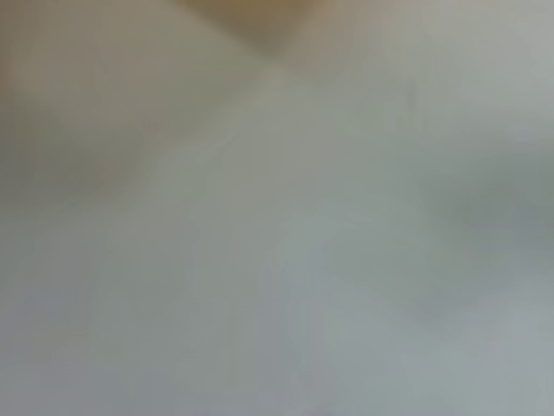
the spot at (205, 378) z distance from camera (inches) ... 8.6
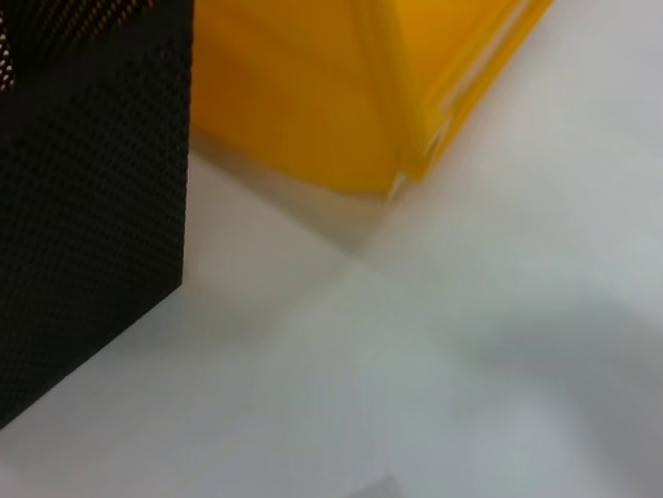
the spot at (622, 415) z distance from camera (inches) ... 9.4
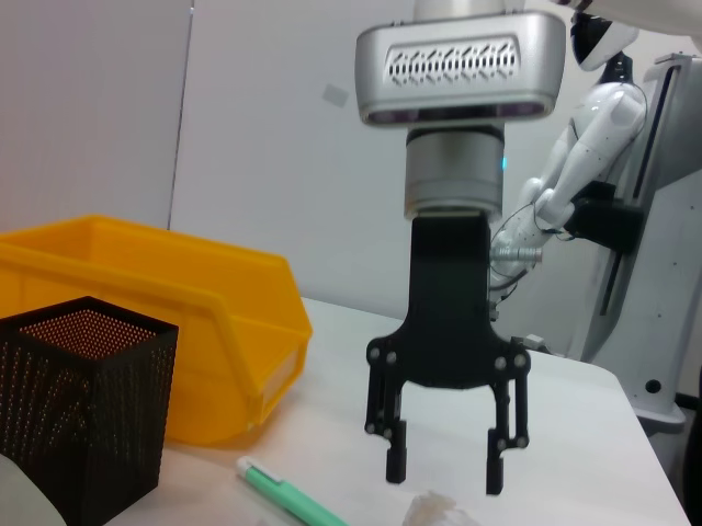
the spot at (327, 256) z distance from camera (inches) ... 34.6
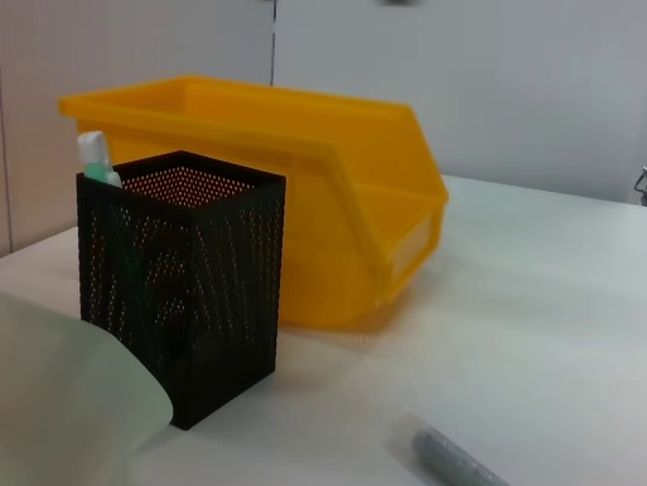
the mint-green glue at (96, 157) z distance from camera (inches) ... 13.8
